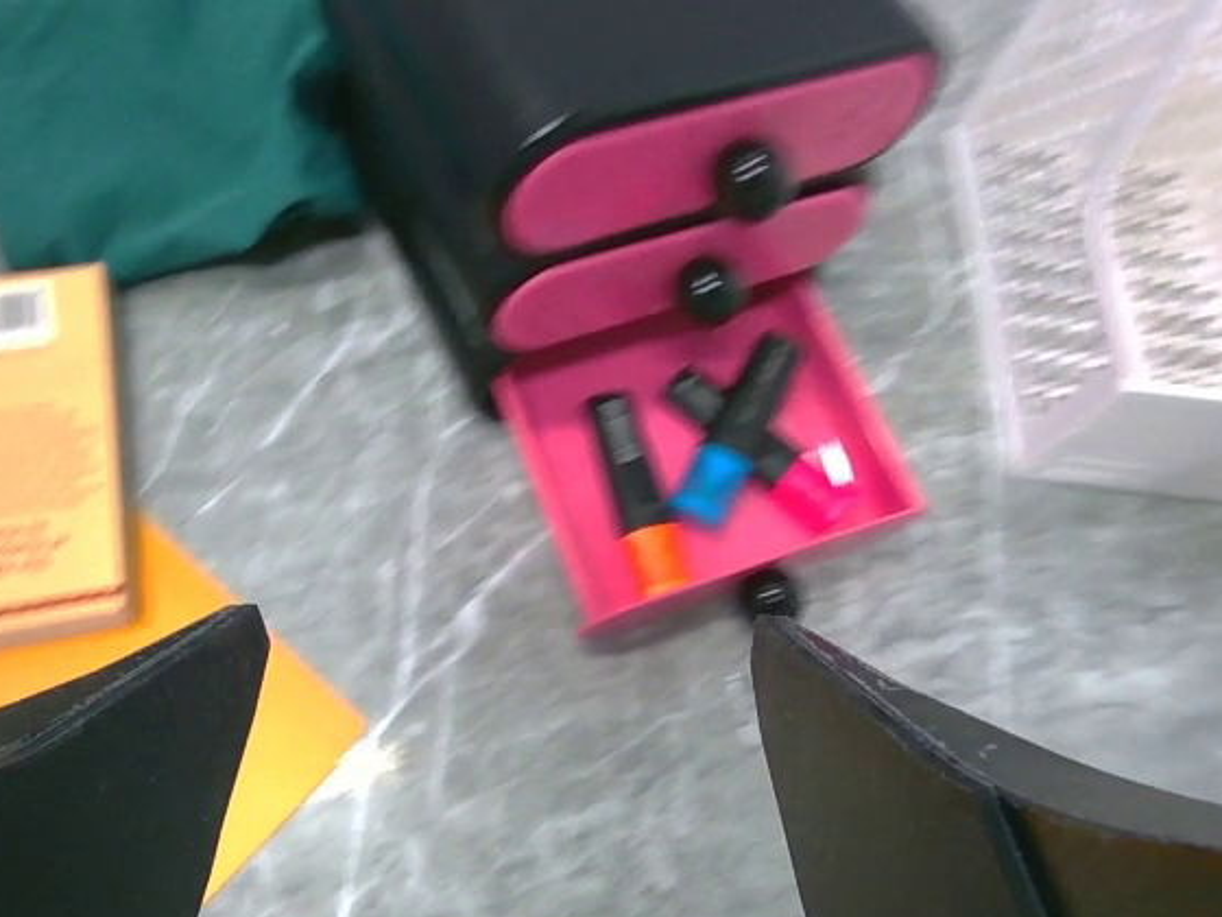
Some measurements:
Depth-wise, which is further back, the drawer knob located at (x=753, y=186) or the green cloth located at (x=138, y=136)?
green cloth
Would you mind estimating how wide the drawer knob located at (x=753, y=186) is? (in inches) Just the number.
0.9
